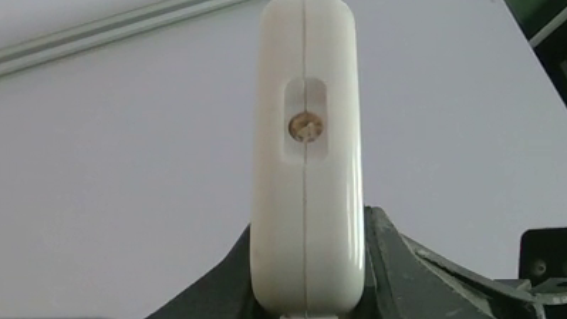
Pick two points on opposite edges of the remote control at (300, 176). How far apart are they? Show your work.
True size ≈ 1.6 cm
Opposite edges: (253, 176), (361, 176)
Size in the image = 361 - 253 = 108 px
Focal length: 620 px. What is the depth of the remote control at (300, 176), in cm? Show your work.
Distance = focal length × true size / size in the image = 620 × 1.6 / 108 = 9.2 cm
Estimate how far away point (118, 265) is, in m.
0.772
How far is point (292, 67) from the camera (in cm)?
9.7
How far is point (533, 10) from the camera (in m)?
2.291
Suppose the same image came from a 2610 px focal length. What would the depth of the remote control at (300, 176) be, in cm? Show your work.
Distance = focal length × true size / size in the image = 2610 × 1.6 / 108 = 38.7 cm
